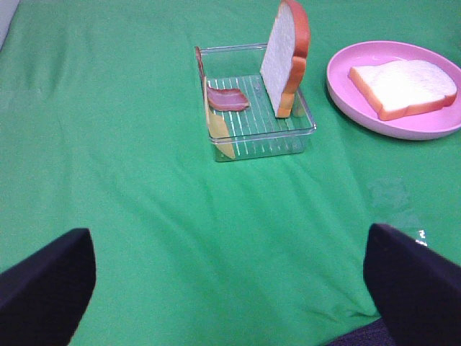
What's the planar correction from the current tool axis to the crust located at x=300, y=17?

right: 9.1 cm, up: 7.7 cm

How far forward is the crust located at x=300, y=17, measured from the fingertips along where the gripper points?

roughly 36.2 cm

